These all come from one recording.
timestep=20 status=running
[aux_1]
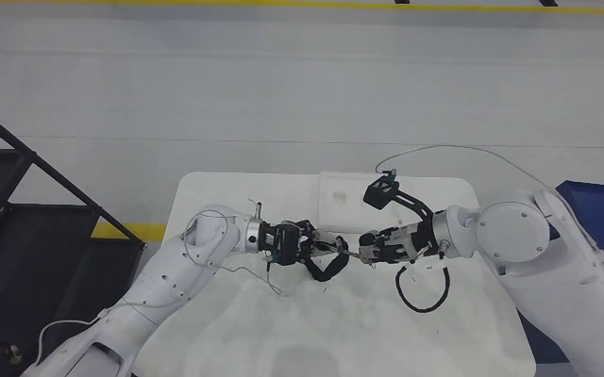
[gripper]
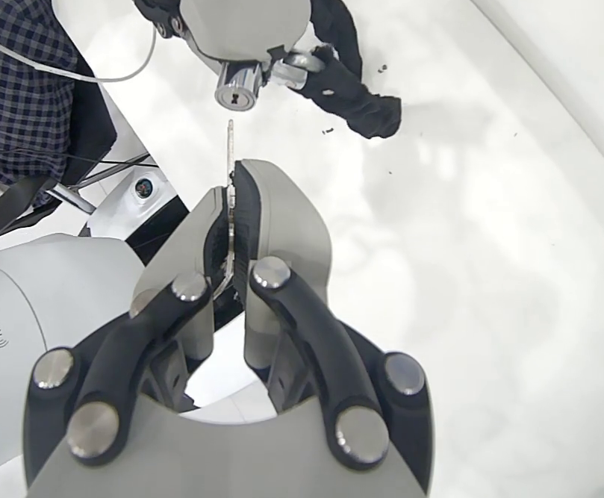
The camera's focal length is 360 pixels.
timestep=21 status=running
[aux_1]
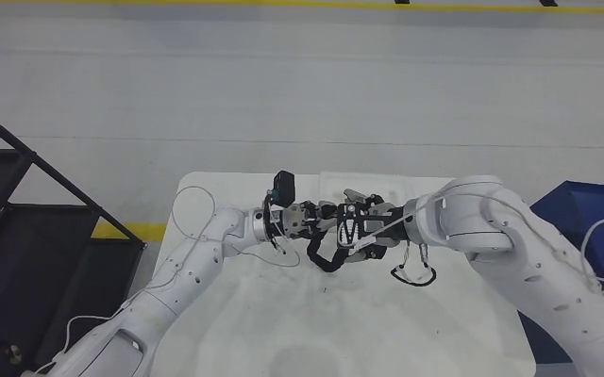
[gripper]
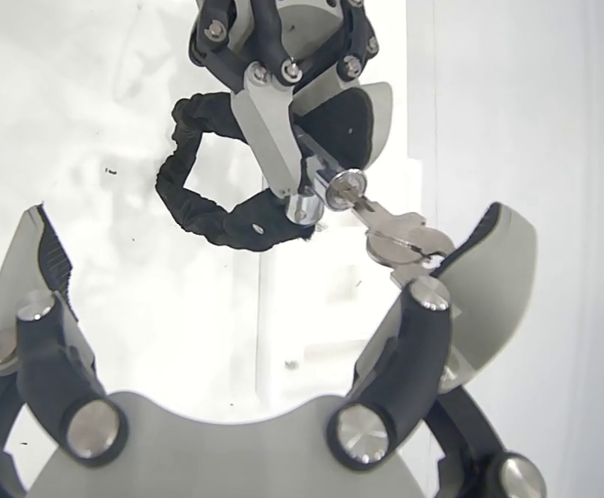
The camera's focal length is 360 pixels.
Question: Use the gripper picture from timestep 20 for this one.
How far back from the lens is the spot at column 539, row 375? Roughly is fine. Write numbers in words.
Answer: Forty centimetres.

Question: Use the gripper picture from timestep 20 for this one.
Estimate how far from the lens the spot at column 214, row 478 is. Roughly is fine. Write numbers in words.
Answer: Six centimetres.

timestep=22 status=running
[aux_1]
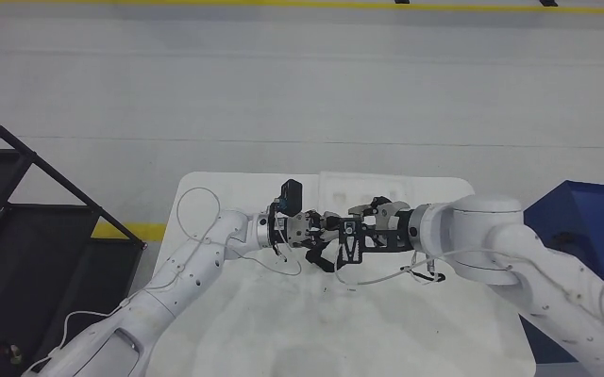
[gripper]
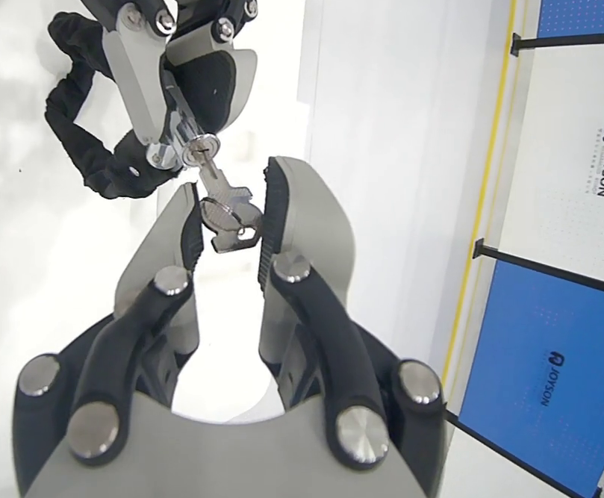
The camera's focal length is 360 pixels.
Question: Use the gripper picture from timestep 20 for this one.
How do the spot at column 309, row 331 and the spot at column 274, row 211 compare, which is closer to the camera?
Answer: The spot at column 309, row 331.

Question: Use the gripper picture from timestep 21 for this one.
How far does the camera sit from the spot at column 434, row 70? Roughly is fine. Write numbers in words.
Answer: One hundred twenty-six centimetres.

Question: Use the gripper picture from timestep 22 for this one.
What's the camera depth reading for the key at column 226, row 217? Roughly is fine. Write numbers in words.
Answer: Eleven centimetres.

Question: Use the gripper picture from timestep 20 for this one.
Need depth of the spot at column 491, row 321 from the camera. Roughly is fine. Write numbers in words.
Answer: Forty centimetres.

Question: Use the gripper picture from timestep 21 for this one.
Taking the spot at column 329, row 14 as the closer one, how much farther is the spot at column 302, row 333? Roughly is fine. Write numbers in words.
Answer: Thirty-one centimetres.

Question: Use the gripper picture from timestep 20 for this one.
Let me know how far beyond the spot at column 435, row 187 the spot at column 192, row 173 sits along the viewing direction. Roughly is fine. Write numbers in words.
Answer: Eight centimetres.

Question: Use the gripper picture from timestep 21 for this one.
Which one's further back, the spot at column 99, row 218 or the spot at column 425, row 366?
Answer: The spot at column 99, row 218.

